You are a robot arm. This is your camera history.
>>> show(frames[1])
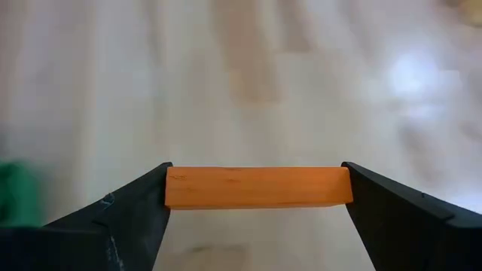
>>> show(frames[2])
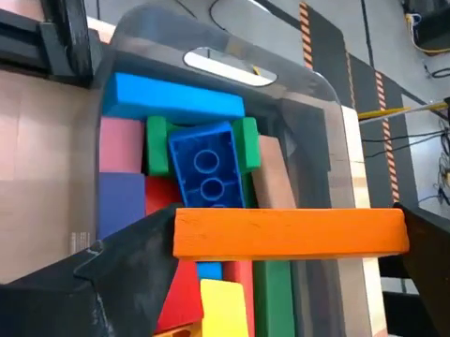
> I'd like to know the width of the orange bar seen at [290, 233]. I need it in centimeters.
1.5 centimeters
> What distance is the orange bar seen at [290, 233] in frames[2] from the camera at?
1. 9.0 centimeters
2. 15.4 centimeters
1
